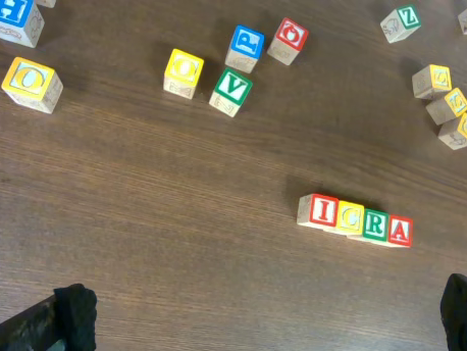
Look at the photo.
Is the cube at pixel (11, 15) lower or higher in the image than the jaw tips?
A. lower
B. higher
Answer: B
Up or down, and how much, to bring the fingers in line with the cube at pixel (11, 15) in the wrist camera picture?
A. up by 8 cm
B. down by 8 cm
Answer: A
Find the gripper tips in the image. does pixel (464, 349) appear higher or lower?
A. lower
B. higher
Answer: A
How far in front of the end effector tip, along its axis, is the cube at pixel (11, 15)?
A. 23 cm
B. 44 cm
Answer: A
